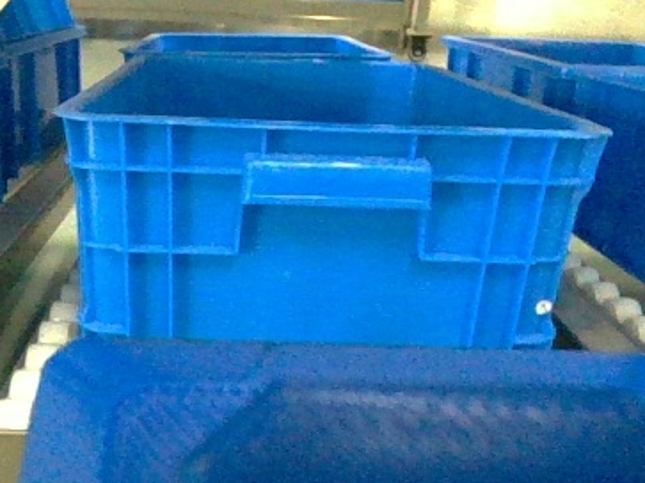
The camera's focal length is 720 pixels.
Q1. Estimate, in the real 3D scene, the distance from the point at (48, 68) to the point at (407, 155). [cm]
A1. About 73.7 centimeters, straight-line.

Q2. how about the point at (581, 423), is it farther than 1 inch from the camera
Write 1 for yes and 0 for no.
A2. 1

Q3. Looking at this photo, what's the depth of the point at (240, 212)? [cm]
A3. Roughly 41.2 centimeters from the viewpoint.

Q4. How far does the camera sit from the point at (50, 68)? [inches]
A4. Roughly 39.3 inches from the viewpoint.

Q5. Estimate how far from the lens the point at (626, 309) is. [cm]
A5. Approximately 62.8 centimeters.

